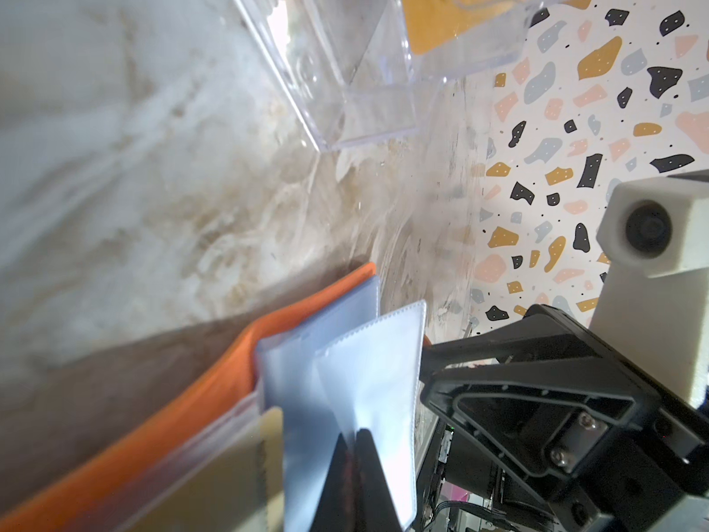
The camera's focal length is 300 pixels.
Q: Could you estimate how far the point at (622, 513) is from the camera? Answer in centimeters. A rough figure will do. Say it as you would aloud.
A: twelve centimetres
Q: Could you estimate how far the point at (407, 241) is from the camera? Answer in centimeters. A rough figure will do. Say it as you would aloud.
A: nineteen centimetres
Q: Could you estimate how far the point at (629, 31) is from the camera? Answer in centimeters. A rough figure will do. Say it as you would aloud.
A: forty-eight centimetres
Q: Could you estimate how far the point at (474, 29) is from the camera? Answer in centimeters. A rough figure will do. Say it as you would aloud.
A: nine centimetres
